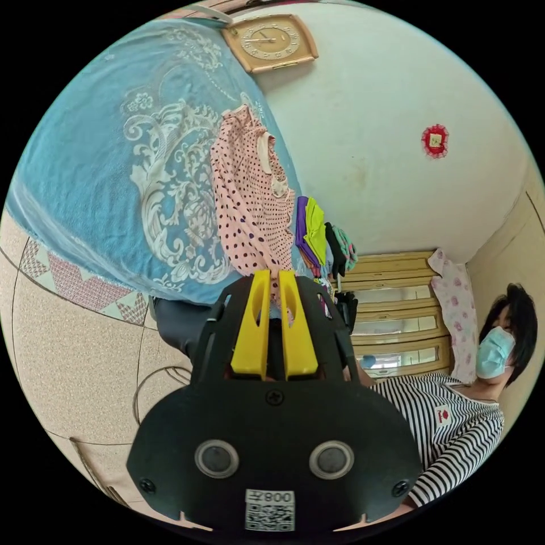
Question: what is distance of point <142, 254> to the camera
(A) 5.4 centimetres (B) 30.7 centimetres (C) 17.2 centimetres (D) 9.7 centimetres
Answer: C

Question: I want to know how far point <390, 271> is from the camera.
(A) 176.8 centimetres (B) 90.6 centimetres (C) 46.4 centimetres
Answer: A

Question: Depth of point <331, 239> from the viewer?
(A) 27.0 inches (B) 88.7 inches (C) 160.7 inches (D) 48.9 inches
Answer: D

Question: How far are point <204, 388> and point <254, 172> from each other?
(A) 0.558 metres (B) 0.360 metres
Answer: A

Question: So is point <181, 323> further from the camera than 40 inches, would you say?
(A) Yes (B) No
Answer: B

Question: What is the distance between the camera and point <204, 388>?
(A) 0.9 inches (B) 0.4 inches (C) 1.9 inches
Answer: C

